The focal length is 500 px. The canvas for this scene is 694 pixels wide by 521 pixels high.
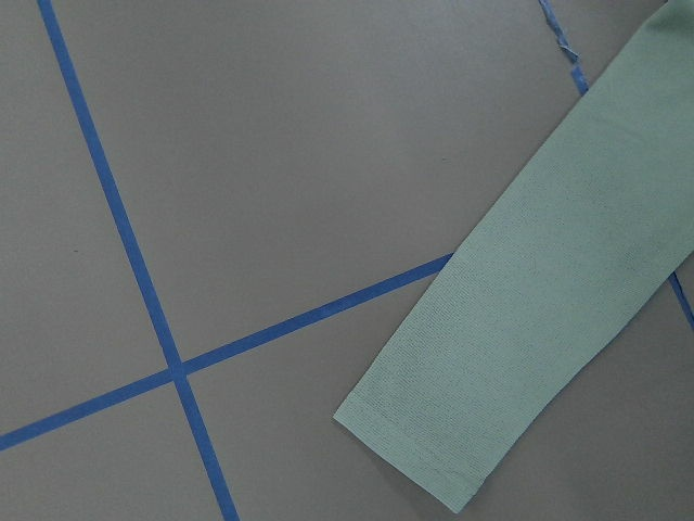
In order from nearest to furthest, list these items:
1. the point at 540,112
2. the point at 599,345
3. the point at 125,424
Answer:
the point at 125,424 → the point at 599,345 → the point at 540,112

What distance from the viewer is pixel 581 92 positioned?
0.438 meters

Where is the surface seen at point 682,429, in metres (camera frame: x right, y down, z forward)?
(0.268, 0.133, 0.401)

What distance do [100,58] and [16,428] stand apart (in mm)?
288

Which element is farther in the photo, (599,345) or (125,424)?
(599,345)

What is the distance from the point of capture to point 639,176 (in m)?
0.430

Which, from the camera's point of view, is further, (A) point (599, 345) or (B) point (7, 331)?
(A) point (599, 345)

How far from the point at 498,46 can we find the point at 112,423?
43.4 centimetres

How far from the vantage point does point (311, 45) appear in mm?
421

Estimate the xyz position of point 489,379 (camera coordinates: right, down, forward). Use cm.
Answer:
(11.0, 9.0, 39.2)

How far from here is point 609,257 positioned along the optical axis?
41.4cm

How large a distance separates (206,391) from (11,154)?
23.5 centimetres

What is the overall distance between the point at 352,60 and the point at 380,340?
232 mm

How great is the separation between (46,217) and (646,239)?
480 millimetres

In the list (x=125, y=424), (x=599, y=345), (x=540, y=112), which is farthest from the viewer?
(x=540, y=112)

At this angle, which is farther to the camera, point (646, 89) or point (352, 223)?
point (646, 89)

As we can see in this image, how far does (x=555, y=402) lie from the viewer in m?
0.397

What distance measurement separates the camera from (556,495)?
1.268 ft

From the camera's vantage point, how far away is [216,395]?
0.375 m

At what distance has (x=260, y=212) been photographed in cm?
39.7

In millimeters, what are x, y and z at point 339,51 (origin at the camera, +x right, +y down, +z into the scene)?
(-6, -177, 422)

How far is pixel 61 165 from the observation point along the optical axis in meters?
0.388

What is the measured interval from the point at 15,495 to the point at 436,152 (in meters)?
0.405
